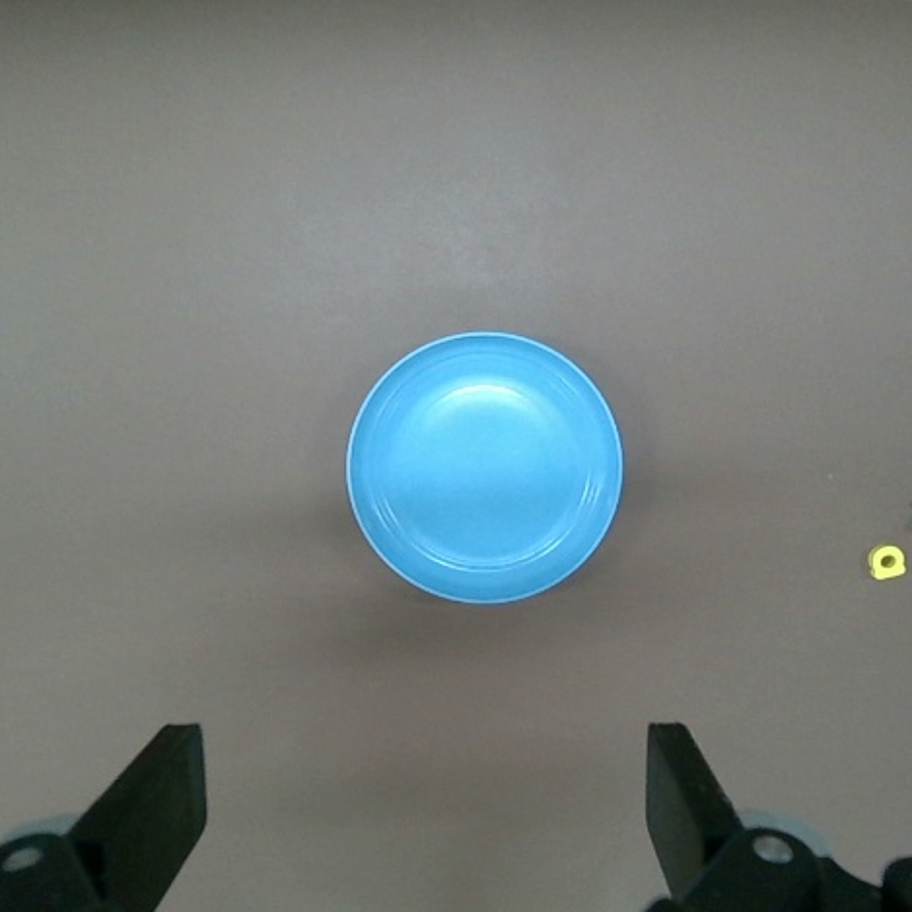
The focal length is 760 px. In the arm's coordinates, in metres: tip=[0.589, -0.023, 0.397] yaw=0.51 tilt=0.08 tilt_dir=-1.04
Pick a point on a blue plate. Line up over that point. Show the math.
Blue plate: pixel (483, 446)
Going straight down, the gripper lands at: (460, 450)
Offset right in the image ≈ 0.017 m
Offset up in the image ≈ 0.002 m
Image right, in the arm's axes = (cos(yaw), sin(yaw)) = (cos(0.51), sin(0.51)) = (0.873, 0.488)
Image up, in the arm's axes = (-sin(yaw), cos(yaw)) = (-0.488, 0.873)
Move = offset right × image right + offset up × image up = 0.017 × (0.873, 0.488) + 0.002 × (-0.488, 0.873) = (0.014, 0.010) m
Goal = tip + move = (0.589, -0.023) + (0.014, 0.010) = (0.603, -0.013) m
Distance to move = √(0.014² + 0.010²) = 0.017 m
Lined up already (within 0.02 m)? 0.017 < 0.02, so yes
